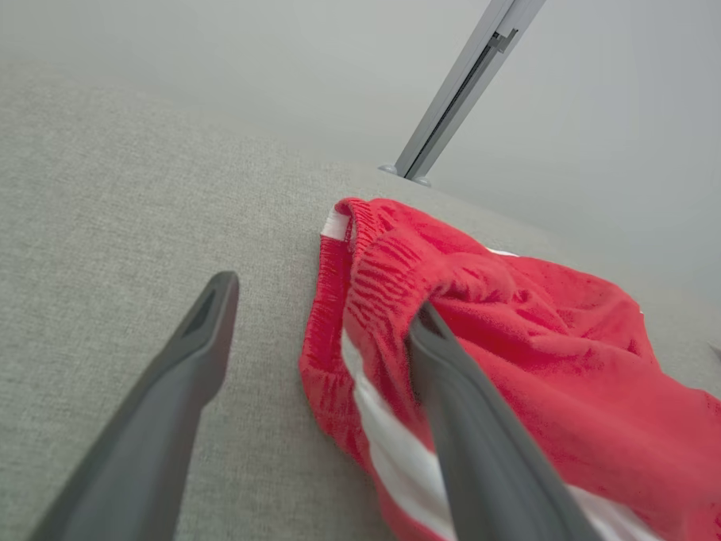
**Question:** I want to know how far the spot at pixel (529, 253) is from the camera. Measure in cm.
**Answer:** Somewhere near 38.3 centimetres.

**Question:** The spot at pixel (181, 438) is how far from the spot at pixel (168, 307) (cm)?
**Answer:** I get 12.6 centimetres.

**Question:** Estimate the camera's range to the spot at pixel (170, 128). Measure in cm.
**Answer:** It's about 28.7 centimetres away.

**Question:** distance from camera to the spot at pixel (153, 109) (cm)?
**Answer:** Its depth is about 30.2 centimetres.

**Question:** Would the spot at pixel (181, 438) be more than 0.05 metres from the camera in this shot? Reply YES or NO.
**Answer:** YES.

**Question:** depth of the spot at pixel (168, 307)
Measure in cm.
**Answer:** About 17.5 centimetres from the camera.

